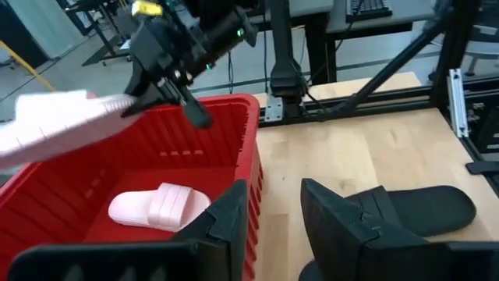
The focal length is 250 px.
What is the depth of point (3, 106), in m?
3.81
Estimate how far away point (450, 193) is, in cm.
43.7
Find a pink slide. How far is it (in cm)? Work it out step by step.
Pixel: (164, 209)
Edge pixels: (156, 228), (162, 183)
Size in pixels = sqrt((162 - 156)^2 + (228 - 183)^2) = 45 px
Physical size ≈ 9.5 cm
Depth = focal length * physical size / size in pixels = 250 * 9.5 / 45 = 52.8 cm
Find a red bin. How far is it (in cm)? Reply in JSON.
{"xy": [59, 193], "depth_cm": 51.1}
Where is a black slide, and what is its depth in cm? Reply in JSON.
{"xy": [433, 210], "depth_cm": 42.7}
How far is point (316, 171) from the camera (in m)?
0.58
